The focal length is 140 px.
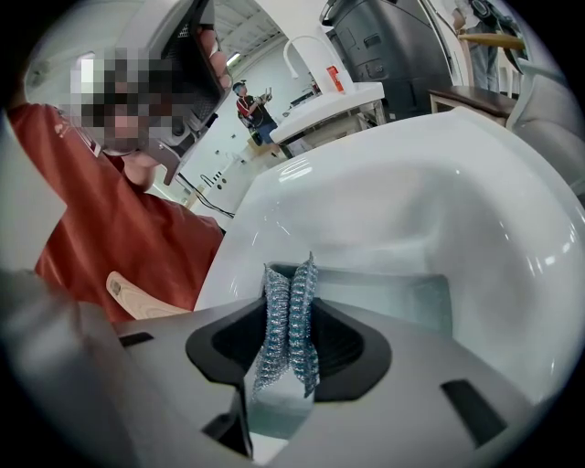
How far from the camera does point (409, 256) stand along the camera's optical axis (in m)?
0.142

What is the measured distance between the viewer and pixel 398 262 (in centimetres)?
14.5

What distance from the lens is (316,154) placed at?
0.204 meters

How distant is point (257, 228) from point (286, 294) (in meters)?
0.115

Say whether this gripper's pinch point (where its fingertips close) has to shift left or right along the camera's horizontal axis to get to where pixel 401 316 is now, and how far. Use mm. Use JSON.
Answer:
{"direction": "right", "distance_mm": 126}

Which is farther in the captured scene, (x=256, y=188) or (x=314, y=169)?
(x=256, y=188)

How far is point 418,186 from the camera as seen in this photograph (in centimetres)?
12.0

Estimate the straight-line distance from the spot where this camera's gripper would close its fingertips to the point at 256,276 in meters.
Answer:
0.045

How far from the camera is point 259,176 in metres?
0.270

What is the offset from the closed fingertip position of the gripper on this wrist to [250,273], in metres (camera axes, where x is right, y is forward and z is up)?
(-0.038, 0.036, 0.009)

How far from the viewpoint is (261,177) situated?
10.23 inches

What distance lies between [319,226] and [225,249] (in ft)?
0.431

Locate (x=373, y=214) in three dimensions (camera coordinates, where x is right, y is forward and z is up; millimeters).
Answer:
(101, 159, 24)

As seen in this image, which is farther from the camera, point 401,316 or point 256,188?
point 256,188

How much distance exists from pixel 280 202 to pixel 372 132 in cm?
17.5

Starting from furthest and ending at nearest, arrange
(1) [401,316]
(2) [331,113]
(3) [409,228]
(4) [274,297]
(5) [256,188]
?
(2) [331,113] > (5) [256,188] > (3) [409,228] > (1) [401,316] > (4) [274,297]

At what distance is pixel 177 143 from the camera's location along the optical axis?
0.091m

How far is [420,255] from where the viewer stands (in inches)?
5.30

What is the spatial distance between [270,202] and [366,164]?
0.141 m

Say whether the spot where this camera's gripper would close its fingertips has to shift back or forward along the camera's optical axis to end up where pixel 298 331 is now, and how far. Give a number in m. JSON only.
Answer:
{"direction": "back", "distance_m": 0.031}

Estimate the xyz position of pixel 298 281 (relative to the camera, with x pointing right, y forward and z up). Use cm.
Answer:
(0.4, 9.4, -3.4)

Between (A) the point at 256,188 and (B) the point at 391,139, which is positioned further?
(A) the point at 256,188

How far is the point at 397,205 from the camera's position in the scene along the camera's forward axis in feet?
0.464

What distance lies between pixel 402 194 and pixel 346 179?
69mm

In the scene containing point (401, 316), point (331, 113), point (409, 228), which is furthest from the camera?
point (331, 113)

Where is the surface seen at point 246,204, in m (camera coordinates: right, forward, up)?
(-0.080, 0.228, 0.050)

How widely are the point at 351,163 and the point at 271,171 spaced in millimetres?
152
